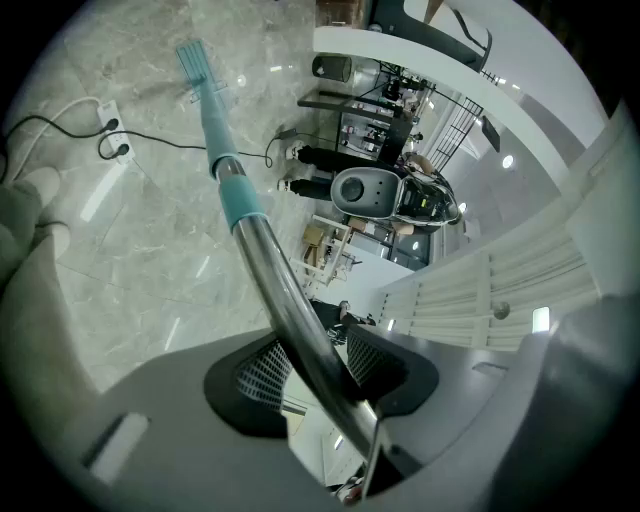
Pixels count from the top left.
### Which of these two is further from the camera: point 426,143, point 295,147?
Point 426,143

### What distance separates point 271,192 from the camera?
Approximately 114.2 centimetres

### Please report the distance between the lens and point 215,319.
Approximately 100.4 centimetres

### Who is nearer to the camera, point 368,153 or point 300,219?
Point 368,153

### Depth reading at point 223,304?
Approximately 106.7 centimetres

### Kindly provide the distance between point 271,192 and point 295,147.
Approximately 41.9 centimetres

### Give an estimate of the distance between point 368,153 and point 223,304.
Approximately 187.8 centimetres

